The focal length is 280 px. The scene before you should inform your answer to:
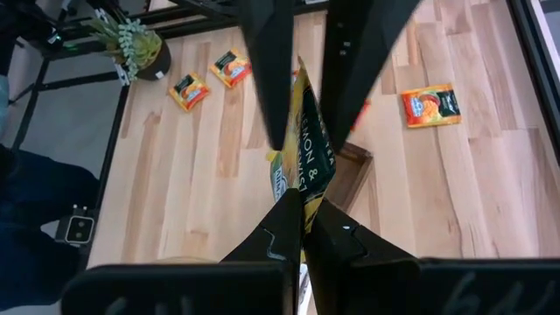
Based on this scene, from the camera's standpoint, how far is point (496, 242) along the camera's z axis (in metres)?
0.359

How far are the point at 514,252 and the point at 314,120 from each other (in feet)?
1.309

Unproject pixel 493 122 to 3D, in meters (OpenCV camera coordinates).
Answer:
(0.311, -0.048, 0.410)

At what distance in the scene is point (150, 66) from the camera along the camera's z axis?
0.554 m

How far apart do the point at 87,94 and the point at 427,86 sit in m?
2.115

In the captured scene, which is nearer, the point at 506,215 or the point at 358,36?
the point at 358,36

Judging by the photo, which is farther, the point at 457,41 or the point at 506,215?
the point at 457,41

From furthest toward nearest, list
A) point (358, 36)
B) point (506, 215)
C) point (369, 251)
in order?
point (506, 215), point (358, 36), point (369, 251)

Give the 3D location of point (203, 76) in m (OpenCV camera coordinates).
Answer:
(-0.152, -0.160, 0.579)

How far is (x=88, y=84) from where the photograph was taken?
1939 millimetres

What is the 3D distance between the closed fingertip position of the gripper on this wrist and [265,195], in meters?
0.355

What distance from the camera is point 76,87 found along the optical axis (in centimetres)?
195.5

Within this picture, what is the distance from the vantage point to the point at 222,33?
23.84 inches

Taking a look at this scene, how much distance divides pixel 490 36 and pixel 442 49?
73mm

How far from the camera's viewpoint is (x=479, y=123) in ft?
1.358

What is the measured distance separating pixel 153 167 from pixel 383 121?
415mm

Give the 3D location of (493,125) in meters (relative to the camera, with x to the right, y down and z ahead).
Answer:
(0.311, -0.043, 0.408)

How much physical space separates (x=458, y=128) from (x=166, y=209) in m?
0.487

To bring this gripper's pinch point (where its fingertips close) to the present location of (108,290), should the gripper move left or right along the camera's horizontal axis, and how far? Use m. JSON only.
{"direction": "left", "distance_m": 0.031}

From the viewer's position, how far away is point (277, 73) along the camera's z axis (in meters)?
0.087

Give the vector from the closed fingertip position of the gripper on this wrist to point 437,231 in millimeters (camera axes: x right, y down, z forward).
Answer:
(204, 84, 271)

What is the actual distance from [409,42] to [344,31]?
465 mm

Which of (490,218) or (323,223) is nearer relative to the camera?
(323,223)

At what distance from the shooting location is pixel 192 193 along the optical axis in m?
0.494

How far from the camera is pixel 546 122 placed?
39.0cm

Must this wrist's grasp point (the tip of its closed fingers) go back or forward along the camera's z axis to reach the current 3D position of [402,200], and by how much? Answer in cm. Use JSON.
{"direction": "forward", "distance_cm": 29.5}

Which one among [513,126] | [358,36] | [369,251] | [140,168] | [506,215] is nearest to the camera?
[369,251]
